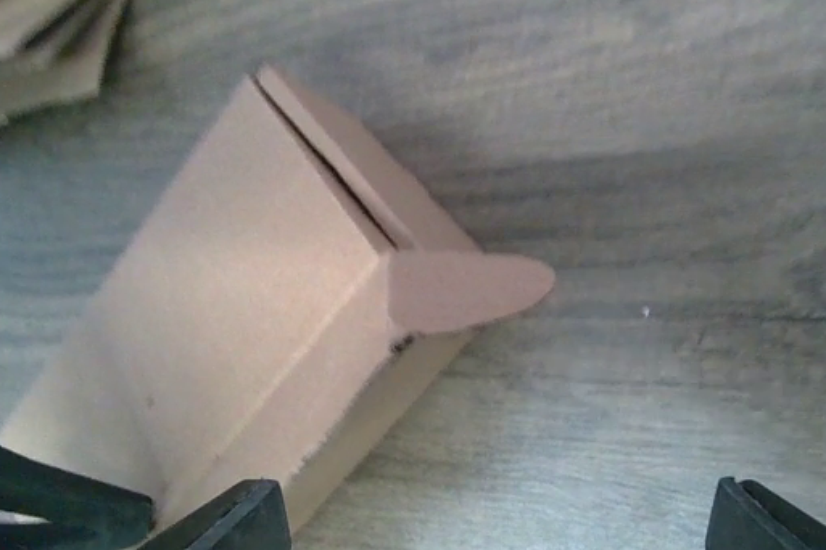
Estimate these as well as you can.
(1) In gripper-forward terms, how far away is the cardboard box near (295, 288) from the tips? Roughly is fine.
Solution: 8 cm.
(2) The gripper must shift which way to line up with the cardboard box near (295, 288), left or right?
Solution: That's left.
